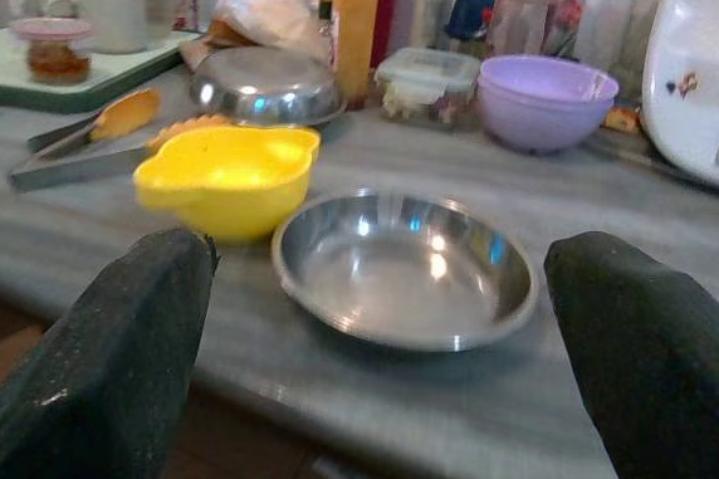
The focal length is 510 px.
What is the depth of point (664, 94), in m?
0.520
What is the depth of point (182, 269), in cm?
8.4
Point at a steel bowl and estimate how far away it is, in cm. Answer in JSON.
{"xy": [399, 270], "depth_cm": 34.5}
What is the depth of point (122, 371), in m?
0.062
